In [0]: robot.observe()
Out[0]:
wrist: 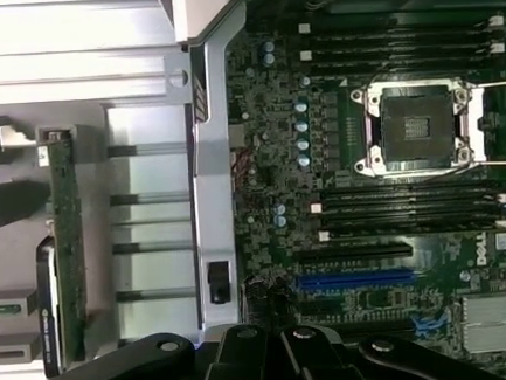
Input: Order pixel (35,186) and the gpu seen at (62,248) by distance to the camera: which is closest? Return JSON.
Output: {"estimate": "gpu seen at (62,248)"}
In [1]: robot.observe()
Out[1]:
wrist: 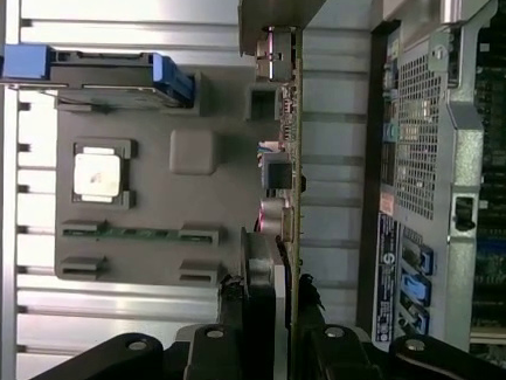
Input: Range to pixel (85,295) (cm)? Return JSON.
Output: {"estimate_cm": 45.4}
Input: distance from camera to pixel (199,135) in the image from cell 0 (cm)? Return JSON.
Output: {"estimate_cm": 22.3}
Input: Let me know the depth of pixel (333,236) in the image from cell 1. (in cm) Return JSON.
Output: {"estimate_cm": 44.4}
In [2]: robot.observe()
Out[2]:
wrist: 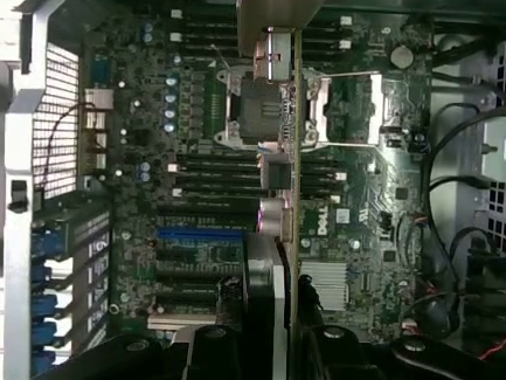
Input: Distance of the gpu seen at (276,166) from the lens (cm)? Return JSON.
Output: {"estimate_cm": 14.8}
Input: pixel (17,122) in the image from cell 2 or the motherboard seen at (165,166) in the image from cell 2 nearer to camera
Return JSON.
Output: {"estimate": "pixel (17,122) in the image from cell 2"}
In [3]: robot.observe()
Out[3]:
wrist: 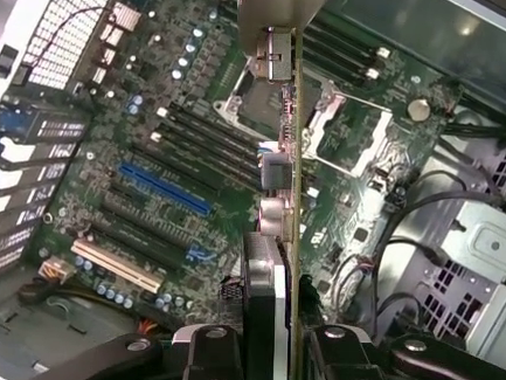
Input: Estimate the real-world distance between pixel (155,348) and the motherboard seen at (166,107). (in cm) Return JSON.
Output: {"estimate_cm": 32.8}
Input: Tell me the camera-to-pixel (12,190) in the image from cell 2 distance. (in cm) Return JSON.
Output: {"estimate_cm": 27.0}
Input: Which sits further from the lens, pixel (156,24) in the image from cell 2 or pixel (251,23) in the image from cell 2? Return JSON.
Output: {"estimate": "pixel (156,24) in the image from cell 2"}
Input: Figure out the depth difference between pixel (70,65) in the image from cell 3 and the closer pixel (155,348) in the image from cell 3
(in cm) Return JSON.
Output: {"estimate_cm": 26.0}
